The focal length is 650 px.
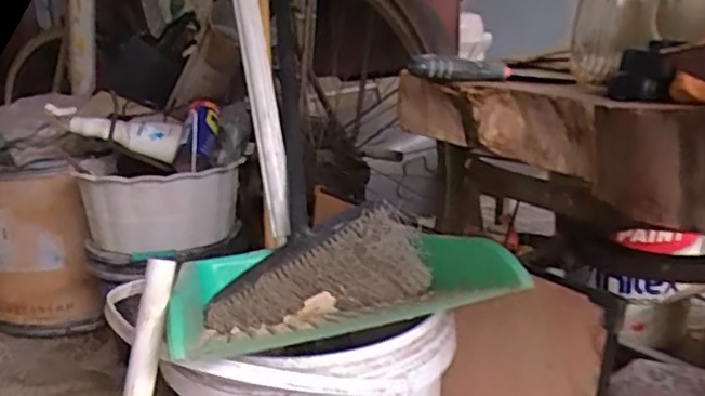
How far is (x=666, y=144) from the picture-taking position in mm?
408

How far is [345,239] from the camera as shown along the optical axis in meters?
0.73

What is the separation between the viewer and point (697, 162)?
1.280ft

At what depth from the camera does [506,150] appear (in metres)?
0.63

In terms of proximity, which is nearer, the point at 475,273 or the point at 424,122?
the point at 475,273

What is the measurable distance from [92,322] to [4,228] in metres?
0.28

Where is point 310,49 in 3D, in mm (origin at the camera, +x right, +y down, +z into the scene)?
(-80, -286, 1242)

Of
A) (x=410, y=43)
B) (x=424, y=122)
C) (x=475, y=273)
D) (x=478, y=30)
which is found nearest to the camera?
(x=475, y=273)

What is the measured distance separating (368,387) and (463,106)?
0.28 meters

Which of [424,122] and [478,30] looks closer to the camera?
[424,122]

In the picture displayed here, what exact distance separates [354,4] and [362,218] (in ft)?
1.68

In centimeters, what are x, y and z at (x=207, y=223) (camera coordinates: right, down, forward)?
(-26.8, 4.7, 118.9)

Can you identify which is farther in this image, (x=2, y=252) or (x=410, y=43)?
(x=2, y=252)

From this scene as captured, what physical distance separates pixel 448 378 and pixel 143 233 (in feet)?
2.02

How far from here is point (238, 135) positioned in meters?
1.26

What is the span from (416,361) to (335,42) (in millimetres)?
776

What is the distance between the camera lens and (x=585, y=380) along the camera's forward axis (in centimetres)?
62.1

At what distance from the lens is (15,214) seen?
1.38m

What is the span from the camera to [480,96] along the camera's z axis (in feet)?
2.03

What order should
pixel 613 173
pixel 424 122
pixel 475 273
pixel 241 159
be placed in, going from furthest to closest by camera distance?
pixel 241 159
pixel 424 122
pixel 475 273
pixel 613 173

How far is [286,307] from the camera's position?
2.285 feet

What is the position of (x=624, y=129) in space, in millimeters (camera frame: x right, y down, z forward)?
(190, -48, 451)

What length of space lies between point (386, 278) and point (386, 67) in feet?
1.75
